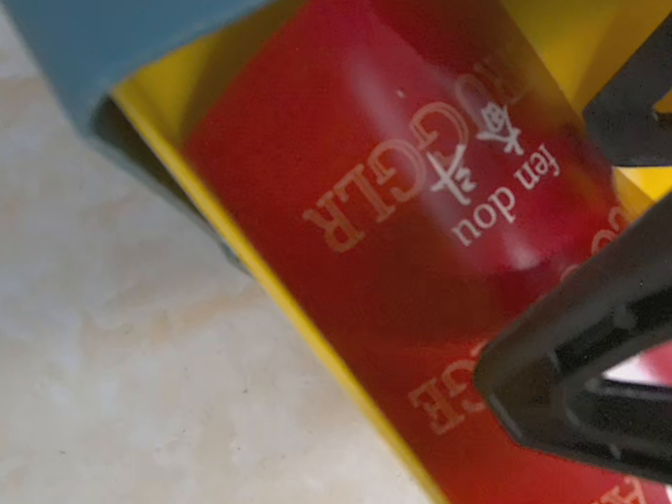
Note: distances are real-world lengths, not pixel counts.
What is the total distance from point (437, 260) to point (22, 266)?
0.23 m

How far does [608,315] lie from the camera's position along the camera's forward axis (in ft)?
0.26

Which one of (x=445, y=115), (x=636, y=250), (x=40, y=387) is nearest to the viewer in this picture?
(x=636, y=250)

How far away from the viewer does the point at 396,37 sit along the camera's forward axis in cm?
12.0

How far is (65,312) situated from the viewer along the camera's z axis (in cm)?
29.7

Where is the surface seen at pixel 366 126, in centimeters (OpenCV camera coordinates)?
(0.7, -2.1, 11.9)

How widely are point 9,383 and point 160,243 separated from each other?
68mm

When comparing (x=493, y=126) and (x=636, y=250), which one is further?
(x=493, y=126)

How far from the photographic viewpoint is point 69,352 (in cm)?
29.4

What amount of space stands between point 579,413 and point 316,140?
63 millimetres

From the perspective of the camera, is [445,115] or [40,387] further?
[40,387]

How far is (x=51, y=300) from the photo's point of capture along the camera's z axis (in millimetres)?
298

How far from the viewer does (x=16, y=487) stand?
0.944 feet

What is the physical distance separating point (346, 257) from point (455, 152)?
1.04 inches

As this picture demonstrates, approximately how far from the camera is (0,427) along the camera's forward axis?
0.29 meters

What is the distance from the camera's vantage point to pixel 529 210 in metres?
0.12

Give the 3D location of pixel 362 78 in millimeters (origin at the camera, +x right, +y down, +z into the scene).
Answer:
(6, -29, 119)

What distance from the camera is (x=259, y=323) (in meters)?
0.29

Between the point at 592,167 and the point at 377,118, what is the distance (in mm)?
48

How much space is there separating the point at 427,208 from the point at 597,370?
4.5 centimetres

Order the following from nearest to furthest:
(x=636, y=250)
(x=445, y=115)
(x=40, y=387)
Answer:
(x=636, y=250) < (x=445, y=115) < (x=40, y=387)

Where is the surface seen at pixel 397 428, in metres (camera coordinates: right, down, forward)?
(0.012, 0.028, 0.116)
